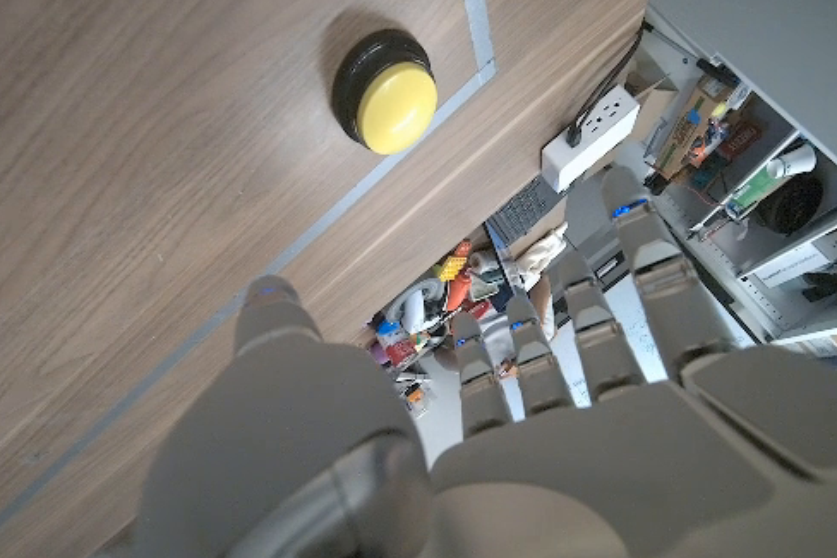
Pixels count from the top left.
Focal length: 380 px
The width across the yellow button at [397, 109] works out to 0.07 metres.
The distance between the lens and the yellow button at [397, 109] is 0.30 metres.
